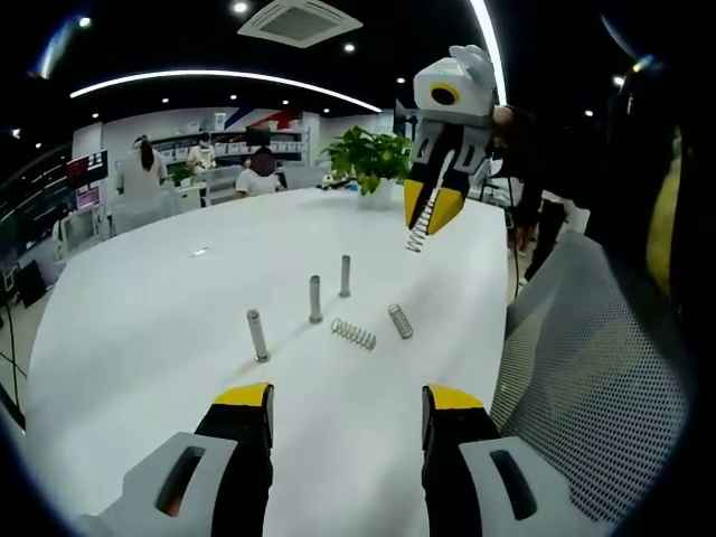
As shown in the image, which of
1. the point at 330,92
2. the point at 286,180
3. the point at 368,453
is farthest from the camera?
the point at 330,92

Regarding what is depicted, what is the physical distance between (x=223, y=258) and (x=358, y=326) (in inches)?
12.71

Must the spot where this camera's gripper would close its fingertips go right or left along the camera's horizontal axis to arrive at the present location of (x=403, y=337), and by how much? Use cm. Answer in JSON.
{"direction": "right", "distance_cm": 5.4}

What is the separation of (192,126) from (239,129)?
1133mm

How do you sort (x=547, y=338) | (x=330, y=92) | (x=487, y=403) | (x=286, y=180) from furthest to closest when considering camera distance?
(x=330, y=92)
(x=286, y=180)
(x=547, y=338)
(x=487, y=403)

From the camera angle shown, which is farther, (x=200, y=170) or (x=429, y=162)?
(x=200, y=170)

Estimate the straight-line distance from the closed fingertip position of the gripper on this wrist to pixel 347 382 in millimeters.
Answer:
98

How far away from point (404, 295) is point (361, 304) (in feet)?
0.229

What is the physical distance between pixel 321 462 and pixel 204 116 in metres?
6.017

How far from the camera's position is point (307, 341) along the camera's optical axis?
24.9 centimetres

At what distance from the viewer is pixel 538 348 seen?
0.205m

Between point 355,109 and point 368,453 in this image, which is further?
point 355,109

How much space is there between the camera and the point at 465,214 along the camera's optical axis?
1.020 m

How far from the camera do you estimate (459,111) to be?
168 mm

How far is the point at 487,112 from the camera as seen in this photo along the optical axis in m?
0.155

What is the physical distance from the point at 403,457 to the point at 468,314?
0.225 metres

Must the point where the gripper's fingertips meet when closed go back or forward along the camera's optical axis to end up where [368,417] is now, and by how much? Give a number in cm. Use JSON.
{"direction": "forward", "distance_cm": 5.5}

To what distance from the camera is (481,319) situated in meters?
0.297

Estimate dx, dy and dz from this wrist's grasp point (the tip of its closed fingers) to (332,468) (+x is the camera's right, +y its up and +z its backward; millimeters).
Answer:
(-18, -78, -13)

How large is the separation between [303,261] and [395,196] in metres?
1.011

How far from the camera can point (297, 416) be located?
16.7 cm

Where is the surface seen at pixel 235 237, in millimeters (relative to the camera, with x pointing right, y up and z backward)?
(-299, 102, -544)

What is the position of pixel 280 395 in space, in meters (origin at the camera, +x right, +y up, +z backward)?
(-0.064, -0.104, -0.184)

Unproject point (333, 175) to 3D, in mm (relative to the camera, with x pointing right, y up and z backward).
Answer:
(-122, 659, -1418)

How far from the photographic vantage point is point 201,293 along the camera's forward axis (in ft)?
1.030

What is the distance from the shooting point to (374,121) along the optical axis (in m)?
5.297

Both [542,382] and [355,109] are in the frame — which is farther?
[355,109]
